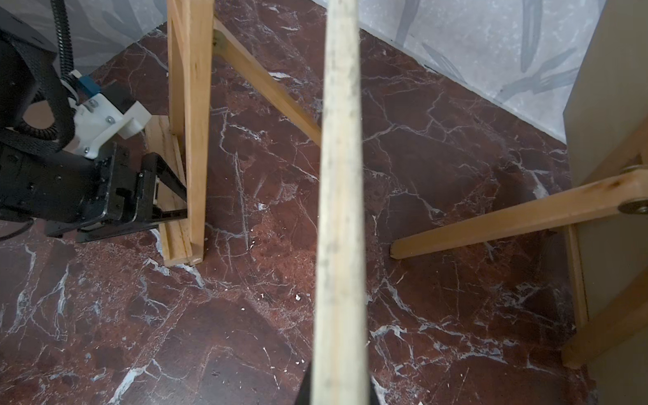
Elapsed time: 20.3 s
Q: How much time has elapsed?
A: The elapsed time is 20.3 seconds.
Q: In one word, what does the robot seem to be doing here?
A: Gripping
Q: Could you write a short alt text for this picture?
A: A black robot arm and several pale wooden legs and bars stand over a reddish-brown marble-patterned floor.
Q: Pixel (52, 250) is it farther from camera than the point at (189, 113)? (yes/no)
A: Yes
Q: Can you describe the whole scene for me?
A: A pale wooden bar runs down the middle of the view, close to the camera, above a reddish-brown floor with white marble-like veins. On the left, a black robot arm has its gripper by an upright wooden piece, and more wooden legs stand on the right next to a flat beige panel. Behind them is a light wall with a grey leaf-like pattern.
